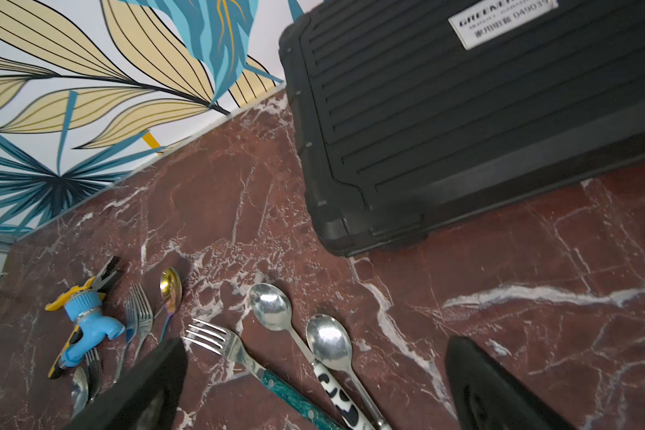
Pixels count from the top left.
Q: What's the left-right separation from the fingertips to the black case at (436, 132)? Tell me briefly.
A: 9.3 centimeters to the right, approximately.
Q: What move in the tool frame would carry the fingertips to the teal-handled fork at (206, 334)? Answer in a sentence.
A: Move the gripper 13.0 centimeters to the left, 20.2 centimeters down and 16.2 centimeters forward.
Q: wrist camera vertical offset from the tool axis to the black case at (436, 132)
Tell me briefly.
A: Target offset 3.1 centimeters up.
